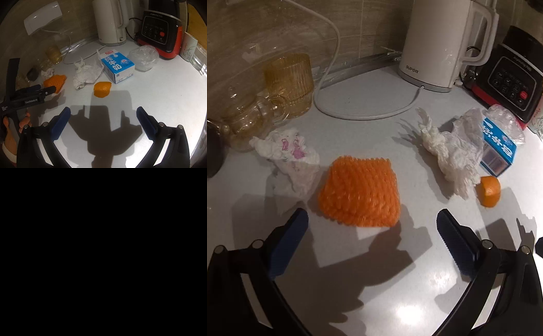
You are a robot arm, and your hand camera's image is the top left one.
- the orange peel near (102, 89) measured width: 4.1 cm
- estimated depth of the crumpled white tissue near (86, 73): 21.7 cm
